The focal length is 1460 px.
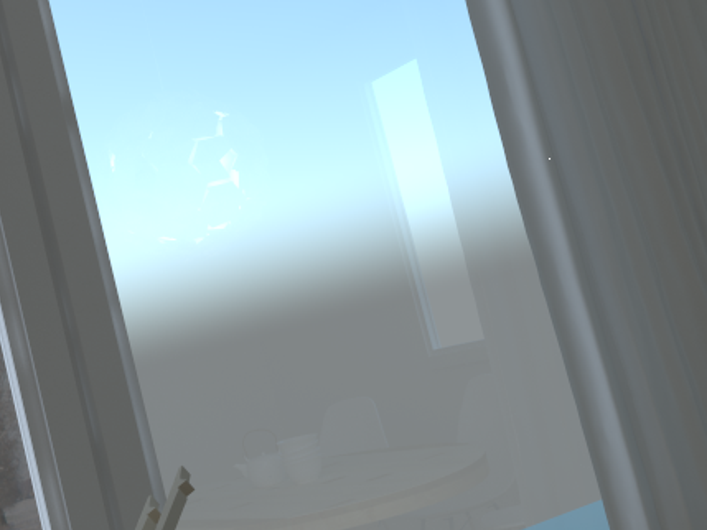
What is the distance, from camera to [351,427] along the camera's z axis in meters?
2.84

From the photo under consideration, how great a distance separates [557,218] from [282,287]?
0.58 metres

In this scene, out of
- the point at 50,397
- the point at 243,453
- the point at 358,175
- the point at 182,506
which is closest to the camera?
the point at 182,506

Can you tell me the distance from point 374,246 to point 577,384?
0.49 m

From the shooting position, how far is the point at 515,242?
308 cm

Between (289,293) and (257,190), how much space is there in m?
0.21

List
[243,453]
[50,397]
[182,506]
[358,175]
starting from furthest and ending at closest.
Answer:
[358,175]
[243,453]
[50,397]
[182,506]

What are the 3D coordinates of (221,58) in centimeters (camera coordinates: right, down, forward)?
(-26, -40, 282)

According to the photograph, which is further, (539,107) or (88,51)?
(539,107)

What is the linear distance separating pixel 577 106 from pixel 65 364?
3.81ft

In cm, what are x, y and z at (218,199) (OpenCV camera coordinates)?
(-26, -12, 278)

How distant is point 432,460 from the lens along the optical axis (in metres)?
2.91

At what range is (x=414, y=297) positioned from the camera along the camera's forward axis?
295cm

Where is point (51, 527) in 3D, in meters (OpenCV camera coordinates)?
(-0.51, 0.44, 2.53)

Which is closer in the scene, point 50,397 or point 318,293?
point 50,397

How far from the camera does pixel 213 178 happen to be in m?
2.78

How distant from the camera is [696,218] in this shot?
3.07 m

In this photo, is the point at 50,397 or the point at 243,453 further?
the point at 243,453

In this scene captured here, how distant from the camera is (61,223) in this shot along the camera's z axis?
2.59 metres

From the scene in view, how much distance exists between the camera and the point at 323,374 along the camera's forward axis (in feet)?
9.28

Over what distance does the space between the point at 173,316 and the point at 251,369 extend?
0.18m

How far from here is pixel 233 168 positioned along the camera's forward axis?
9.19 ft

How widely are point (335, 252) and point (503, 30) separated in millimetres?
580
